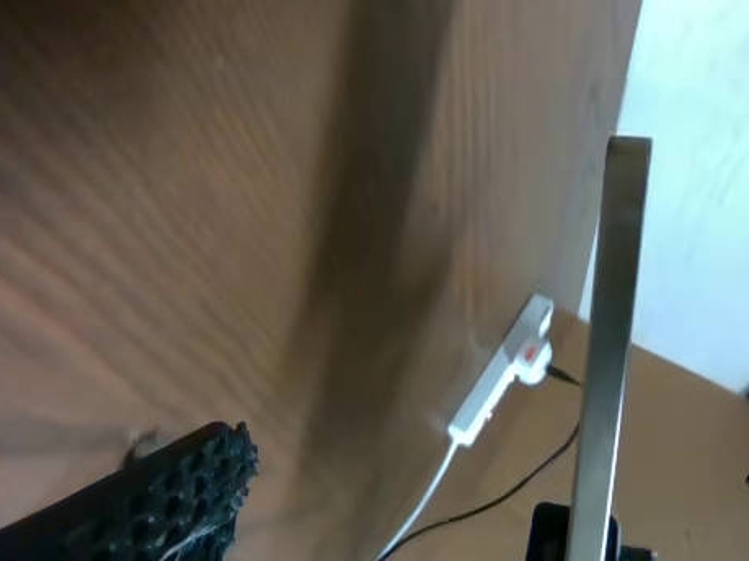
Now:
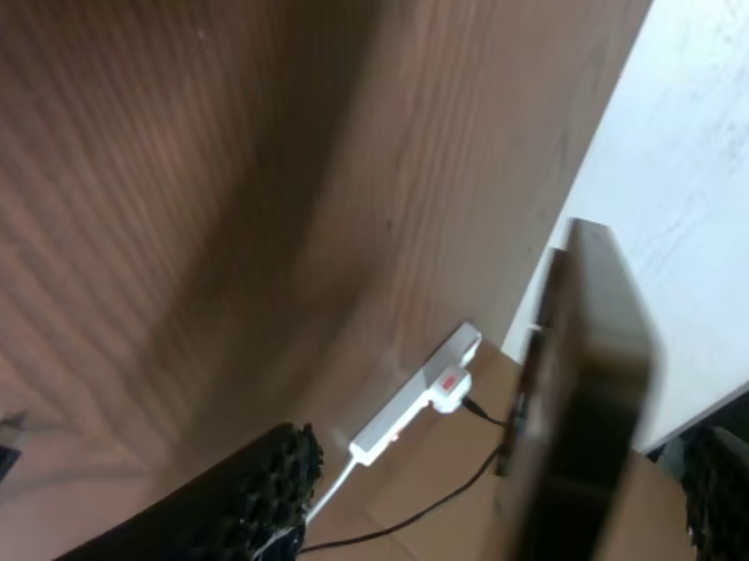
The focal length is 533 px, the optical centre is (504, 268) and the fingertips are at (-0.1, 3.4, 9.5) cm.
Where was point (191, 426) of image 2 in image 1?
[302, 429]
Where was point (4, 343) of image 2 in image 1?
[122, 368]
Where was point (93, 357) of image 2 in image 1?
[198, 373]
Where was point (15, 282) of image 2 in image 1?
[121, 316]
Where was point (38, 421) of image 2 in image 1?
[166, 434]
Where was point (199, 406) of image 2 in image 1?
[309, 414]
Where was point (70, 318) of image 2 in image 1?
[171, 340]
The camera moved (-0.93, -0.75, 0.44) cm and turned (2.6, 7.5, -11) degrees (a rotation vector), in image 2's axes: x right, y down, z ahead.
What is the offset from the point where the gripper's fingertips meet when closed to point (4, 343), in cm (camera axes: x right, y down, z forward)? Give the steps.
In image 1: (122, 368)
Lens distortion: small
With the camera's turn undone = (122, 368) rotated by (-2.6, -7.5, 11) degrees = (-15, 315)
Shift in y = 315 - 343 = -28 px
Pixels from centre = 315 - 268 = 47 px
Depth = (focal length × move down - pixels from centre × move ahead) / shift = (533 × (-0.75) - 47 × 0.44) / (-28) = (-399.75 - 20.68) / (-28) = -420.43 / (-28) = 15.0 cm
Right of the camera ≈ -14.3 cm
Down from the camera ≈ 2.1 cm
Offset = (right, down, depth) - fingertips = (-14.3, 2.1, 15.0) - (-0.1, 3.4, 9.5) = (-14.2, -1.3, 5.5) cm
Is that point where the fingertips would close? no
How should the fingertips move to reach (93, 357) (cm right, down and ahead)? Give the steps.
In image 1: (198, 373)
Lens distortion: small
With the camera's turn undone = (198, 373) rotated by (-2.6, -7.5, 11) degrees = (75, 335)
Shift in y = 335 - 357 = -22 px
Pixels from centre = 335 - 268 = 67 px
Depth = (focal length × move down - pixels from centre × move ahead) / shift = (533 × (-0.75) - 67 × 0.44) / (-22) = (-399.75 - 29.48) / (-22) = -429.23 / (-22) = 19.5 cm
Right of the camera ≈ -15.3 cm
Down from the camera ≈ 3.3 cm
Offset = (right, down, depth) - fingertips = (-15.3, 3.3, 19.5) - (-0.1, 3.4, 9.5) = (-15.2, -0.1, 10.0) cm
Is that point where the fingertips would close? no
